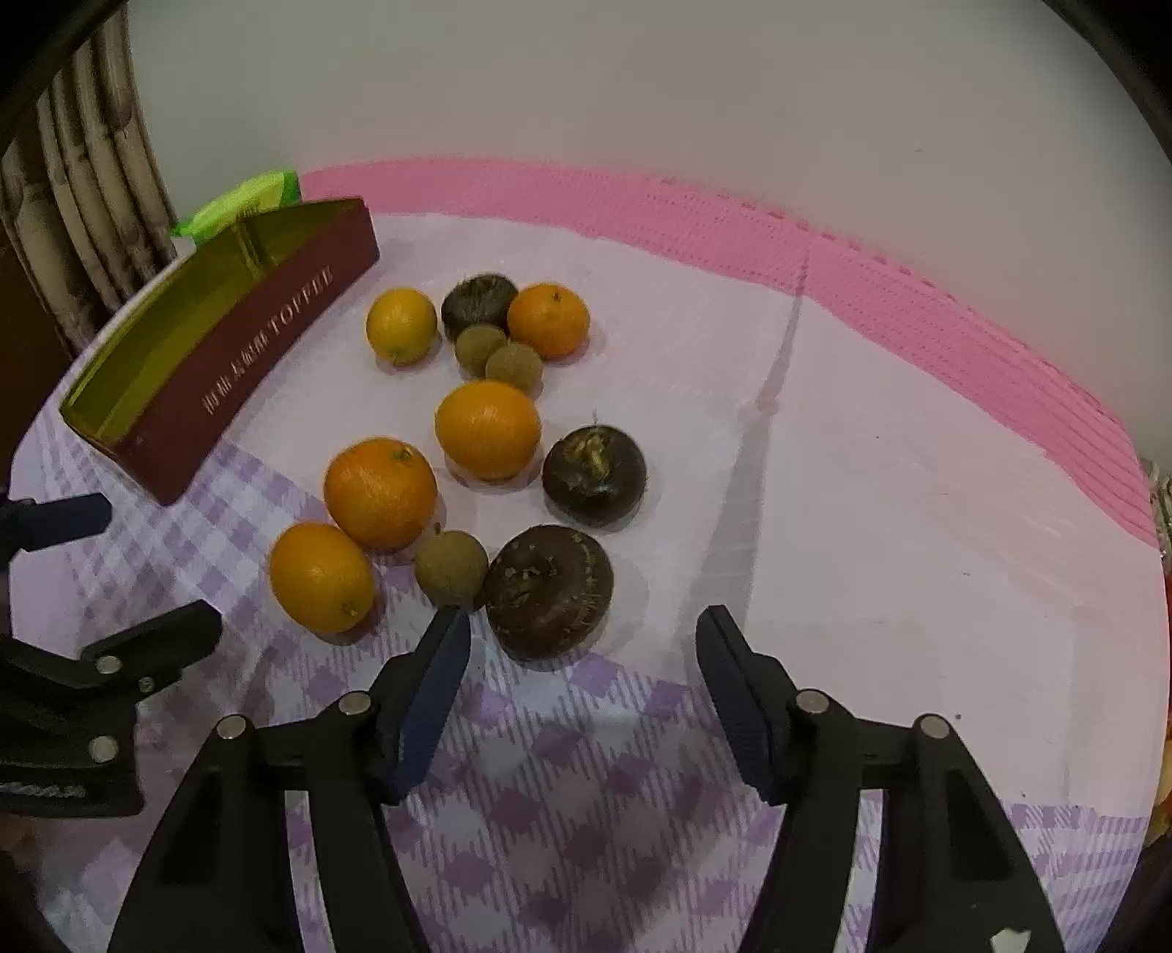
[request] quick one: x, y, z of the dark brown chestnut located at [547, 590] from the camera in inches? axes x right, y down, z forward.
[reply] (-0.4, 1.0, 4.9)
